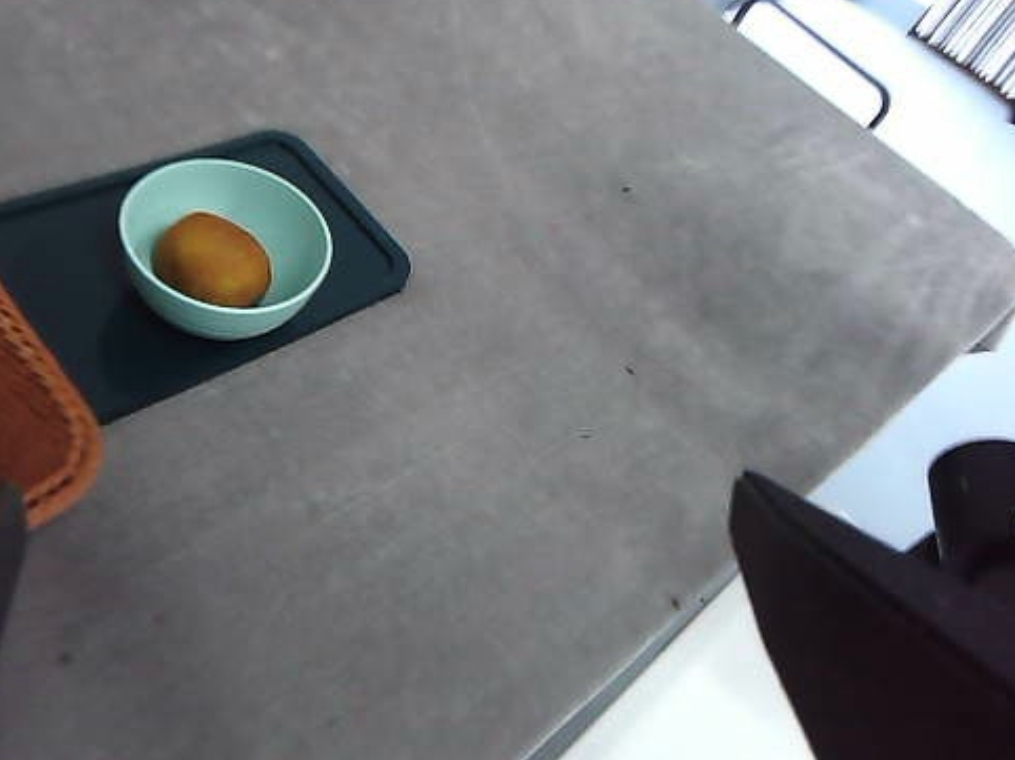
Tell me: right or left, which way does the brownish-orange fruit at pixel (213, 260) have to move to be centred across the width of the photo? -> right
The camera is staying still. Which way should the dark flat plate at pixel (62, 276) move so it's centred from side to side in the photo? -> right
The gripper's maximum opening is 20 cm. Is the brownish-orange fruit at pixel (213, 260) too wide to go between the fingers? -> nope
